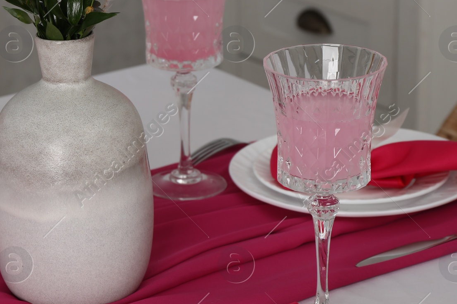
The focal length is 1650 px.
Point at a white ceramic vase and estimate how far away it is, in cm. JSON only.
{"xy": [69, 186], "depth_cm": 126.2}
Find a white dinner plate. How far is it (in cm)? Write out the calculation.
Position in the image: (356, 194)
Edge pixels: (252, 170), (445, 180)
Size in the image = √((445 − 252)² + (180 − 170)²) = 193 px
Physical size ≈ 17.1 cm
Depth = focal length × physical size ÷ size in the image = 1650 × 17.1 ÷ 193 = 146.2 cm
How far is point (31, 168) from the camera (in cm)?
126.4
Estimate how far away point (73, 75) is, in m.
1.28
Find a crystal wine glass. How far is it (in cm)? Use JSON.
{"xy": [325, 140], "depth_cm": 124.0}
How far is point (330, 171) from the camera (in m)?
1.25
